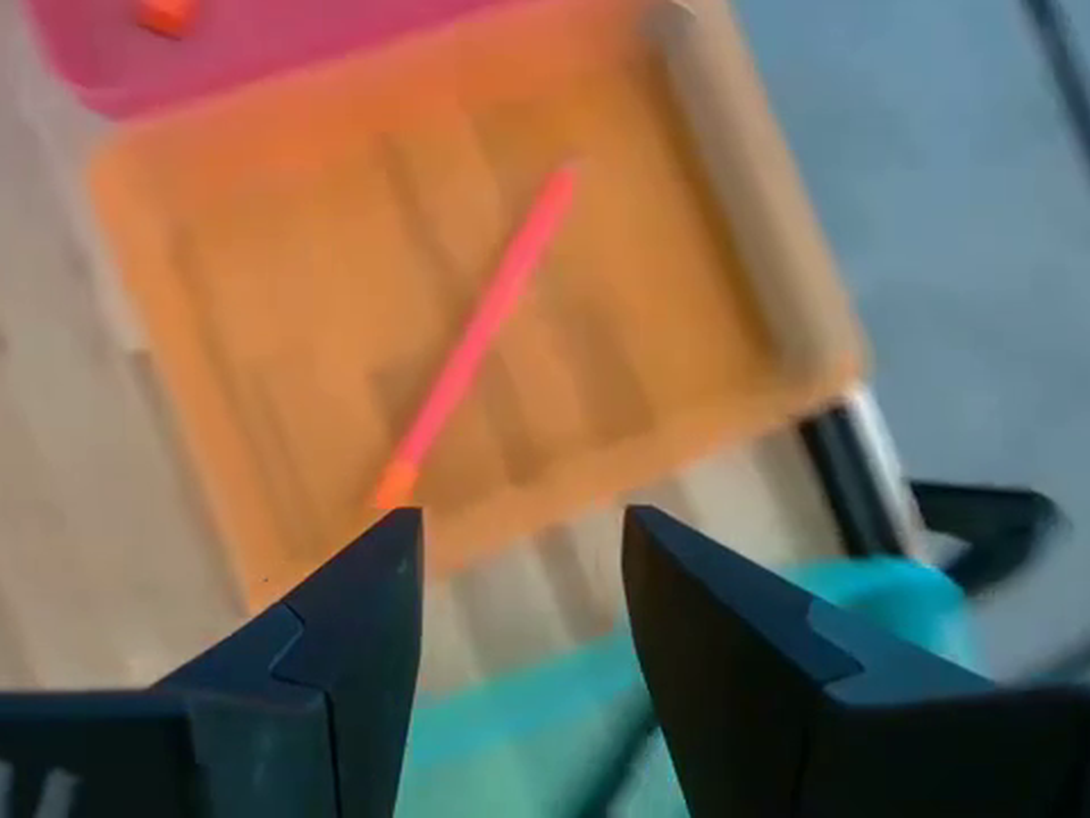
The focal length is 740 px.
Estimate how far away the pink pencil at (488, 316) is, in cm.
34.3
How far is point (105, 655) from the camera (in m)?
0.305
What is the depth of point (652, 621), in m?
0.093
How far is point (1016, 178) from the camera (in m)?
1.400
